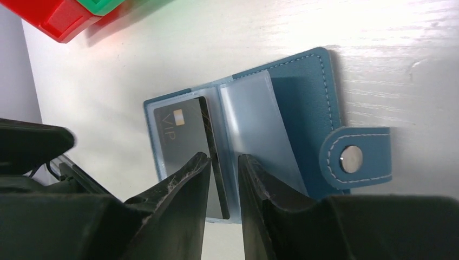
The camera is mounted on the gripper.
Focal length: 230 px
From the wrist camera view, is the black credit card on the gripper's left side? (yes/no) yes
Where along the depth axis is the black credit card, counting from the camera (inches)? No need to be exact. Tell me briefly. That's 7 inches.
